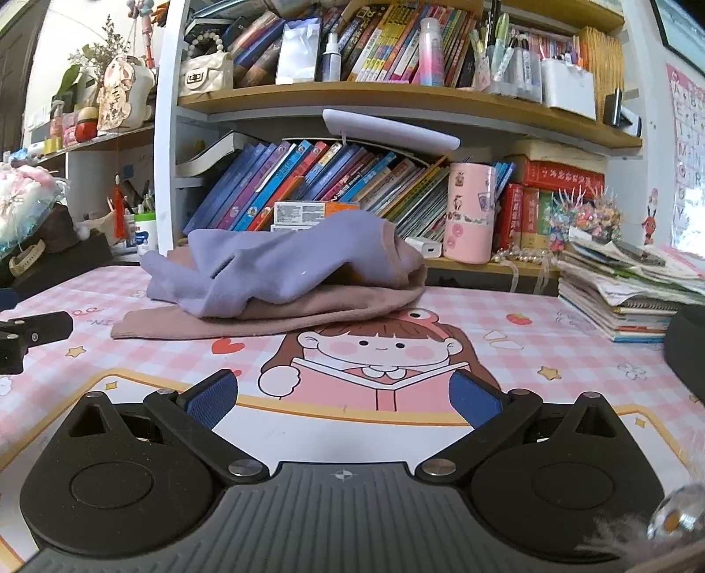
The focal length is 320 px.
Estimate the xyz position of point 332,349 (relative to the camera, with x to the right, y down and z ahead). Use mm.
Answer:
(-8, 54, 315)

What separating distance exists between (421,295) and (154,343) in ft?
1.171

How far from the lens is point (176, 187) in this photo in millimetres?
547

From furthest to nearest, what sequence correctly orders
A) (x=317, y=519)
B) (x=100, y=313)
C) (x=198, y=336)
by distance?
(x=100, y=313)
(x=198, y=336)
(x=317, y=519)

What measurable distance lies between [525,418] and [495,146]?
67.6 centimetres

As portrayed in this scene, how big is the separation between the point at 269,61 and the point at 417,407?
623mm

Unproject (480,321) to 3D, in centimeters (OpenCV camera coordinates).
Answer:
(17.5, 3.6, 38.6)

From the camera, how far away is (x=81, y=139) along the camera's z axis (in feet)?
1.850

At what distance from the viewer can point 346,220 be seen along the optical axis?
17.23 inches

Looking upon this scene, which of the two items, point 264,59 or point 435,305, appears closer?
point 435,305

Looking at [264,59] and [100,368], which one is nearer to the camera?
[100,368]

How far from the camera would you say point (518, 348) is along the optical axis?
0.317 metres

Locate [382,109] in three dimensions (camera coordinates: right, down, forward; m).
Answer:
(0.078, -0.346, 0.547)

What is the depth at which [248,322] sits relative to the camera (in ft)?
1.143

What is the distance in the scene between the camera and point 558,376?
26.0 centimetres

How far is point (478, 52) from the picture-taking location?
43.0 cm

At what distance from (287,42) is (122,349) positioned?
562 millimetres

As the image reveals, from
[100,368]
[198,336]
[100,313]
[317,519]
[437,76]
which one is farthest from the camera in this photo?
[437,76]

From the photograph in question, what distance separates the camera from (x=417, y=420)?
217 millimetres

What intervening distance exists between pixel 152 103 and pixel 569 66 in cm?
80.2

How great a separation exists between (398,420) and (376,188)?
1.471 ft

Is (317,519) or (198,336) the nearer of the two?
(317,519)

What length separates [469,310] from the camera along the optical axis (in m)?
0.418
